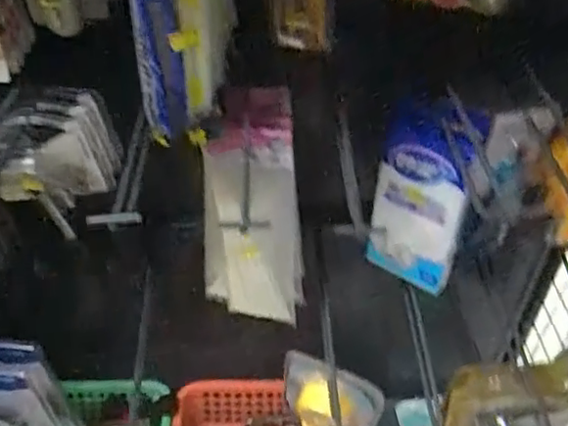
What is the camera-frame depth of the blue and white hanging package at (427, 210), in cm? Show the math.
Edge pixels: (437, 100), (407, 283)
Actual span across the line of sight ≈ 21.2 cm
Apparent span = √((437 − 407)² + (283 − 100)²) = 185 px
Focal length ≈ 640 px
Depth = focal length × actual span ÷ apparent span = 640 × 21.2 ÷ 185 = 73.3 cm
